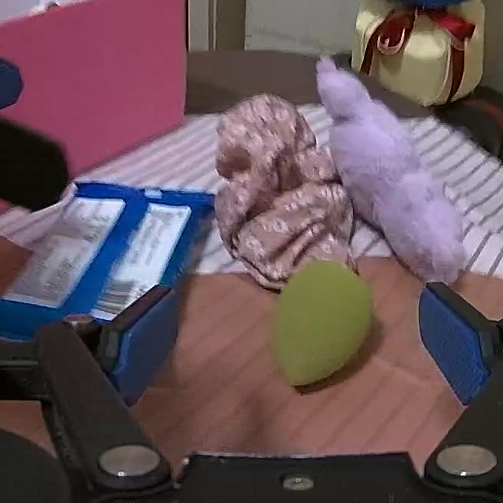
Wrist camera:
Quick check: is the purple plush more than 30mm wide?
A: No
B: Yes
B
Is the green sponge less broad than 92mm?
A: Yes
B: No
A
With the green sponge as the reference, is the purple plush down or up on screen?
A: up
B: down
A
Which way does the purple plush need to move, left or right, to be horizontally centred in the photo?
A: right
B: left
B
